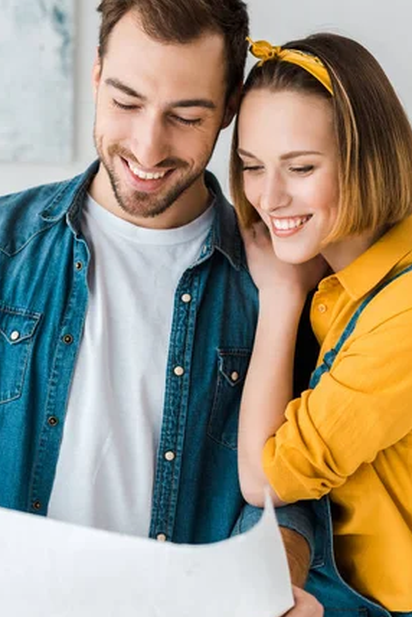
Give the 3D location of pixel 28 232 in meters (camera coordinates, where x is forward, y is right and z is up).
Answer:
(1.28, -0.23, 0.10)

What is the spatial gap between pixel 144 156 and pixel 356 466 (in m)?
0.44

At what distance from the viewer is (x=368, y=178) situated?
3.78 ft

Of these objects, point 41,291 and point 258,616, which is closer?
point 258,616

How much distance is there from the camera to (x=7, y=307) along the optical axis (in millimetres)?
1240

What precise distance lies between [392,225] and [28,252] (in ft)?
1.50

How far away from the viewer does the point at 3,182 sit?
7.39 feet

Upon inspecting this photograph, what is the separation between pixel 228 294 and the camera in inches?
51.6

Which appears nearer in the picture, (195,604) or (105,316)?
(195,604)

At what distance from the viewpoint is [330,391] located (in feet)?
3.60

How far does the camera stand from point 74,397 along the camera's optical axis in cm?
123

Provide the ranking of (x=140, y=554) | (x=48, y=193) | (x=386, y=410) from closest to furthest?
(x=140, y=554) → (x=386, y=410) → (x=48, y=193)

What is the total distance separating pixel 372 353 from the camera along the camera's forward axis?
109 cm

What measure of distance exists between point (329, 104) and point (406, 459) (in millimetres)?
416

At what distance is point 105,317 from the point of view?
1258mm

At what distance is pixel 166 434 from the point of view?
1227 mm

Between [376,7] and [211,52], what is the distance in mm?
1212

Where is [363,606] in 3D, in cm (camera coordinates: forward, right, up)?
(120, 19, -36)

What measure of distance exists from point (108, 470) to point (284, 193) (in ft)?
1.29

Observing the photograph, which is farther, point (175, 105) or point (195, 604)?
point (175, 105)

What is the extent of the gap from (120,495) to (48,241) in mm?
333

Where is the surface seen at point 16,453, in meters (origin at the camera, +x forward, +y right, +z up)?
(1.21, -0.23, -0.18)

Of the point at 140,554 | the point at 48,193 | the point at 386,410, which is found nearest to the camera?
the point at 140,554
